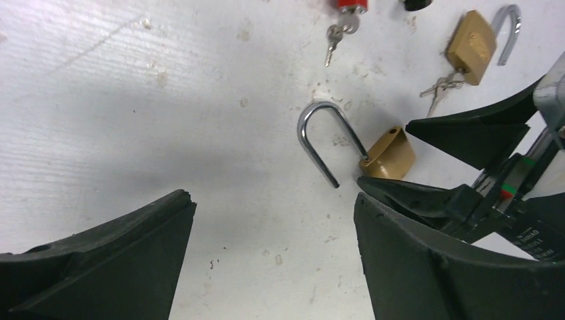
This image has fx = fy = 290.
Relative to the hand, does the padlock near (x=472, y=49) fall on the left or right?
right
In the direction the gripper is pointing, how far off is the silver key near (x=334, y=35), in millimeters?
149
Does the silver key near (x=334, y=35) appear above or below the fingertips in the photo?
above
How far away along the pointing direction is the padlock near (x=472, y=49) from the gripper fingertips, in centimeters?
20.6
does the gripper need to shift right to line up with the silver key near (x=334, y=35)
yes
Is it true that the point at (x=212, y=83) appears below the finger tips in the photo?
no
